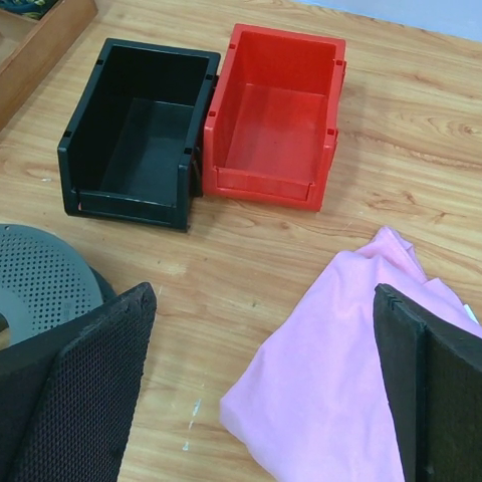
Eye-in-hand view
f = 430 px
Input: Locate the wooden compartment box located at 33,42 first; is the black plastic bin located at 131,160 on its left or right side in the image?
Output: Right.
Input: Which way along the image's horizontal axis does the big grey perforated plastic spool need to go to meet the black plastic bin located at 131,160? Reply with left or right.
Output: Right.
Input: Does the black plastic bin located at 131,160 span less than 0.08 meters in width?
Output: No.
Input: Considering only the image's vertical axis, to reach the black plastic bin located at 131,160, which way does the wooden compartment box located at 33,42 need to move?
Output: Down.
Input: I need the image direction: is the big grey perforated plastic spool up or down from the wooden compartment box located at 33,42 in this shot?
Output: Down.
